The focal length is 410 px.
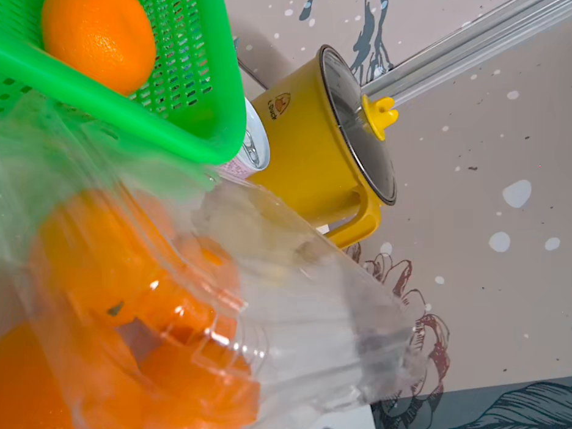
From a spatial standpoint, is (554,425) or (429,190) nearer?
(554,425)

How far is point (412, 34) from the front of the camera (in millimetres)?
647

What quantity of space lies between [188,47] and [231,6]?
0.911ft

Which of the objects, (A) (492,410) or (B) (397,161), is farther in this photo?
(B) (397,161)

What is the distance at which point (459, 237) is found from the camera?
0.600m

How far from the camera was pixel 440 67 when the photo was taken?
67.4 centimetres

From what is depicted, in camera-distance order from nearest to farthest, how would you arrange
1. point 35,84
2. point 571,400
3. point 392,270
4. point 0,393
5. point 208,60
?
point 0,393 → point 35,84 → point 208,60 → point 571,400 → point 392,270

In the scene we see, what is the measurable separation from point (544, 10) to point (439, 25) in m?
0.124

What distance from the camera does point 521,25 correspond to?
2.061 ft

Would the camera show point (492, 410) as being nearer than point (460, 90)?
Yes

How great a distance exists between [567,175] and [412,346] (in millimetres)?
268

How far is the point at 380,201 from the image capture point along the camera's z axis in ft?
1.379

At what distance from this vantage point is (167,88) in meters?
0.284

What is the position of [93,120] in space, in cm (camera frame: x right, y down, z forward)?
(-9.4, -4.3, 18.7)

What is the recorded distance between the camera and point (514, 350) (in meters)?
0.534

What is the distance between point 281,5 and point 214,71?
12.61 inches

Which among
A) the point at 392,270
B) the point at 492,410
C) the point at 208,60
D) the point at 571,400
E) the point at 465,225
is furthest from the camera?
the point at 392,270

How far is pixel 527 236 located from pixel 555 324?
0.098m

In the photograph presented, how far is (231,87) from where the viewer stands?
0.273 meters

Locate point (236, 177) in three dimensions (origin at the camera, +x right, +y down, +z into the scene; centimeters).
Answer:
(-4.4, -3.0, 35.0)

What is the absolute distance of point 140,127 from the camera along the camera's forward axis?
19.4 cm

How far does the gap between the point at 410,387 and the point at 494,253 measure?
197 mm

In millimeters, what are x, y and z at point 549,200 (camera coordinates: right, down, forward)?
(307, -15, 555)
